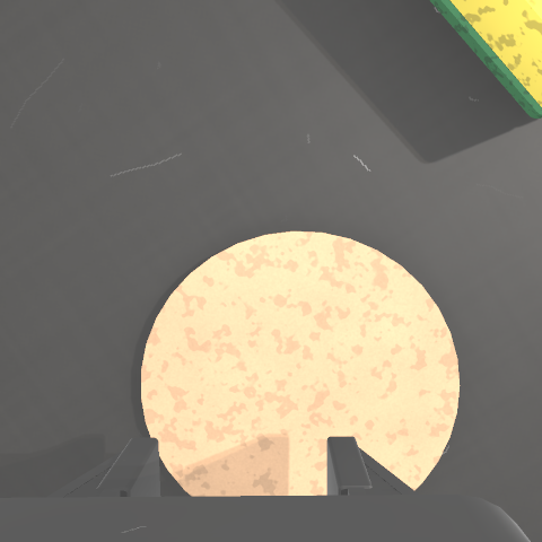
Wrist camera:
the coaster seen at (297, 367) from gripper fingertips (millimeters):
31
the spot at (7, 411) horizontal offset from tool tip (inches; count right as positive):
-2.9
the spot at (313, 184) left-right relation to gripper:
right
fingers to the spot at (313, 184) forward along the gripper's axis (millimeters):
18
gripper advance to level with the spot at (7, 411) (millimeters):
21
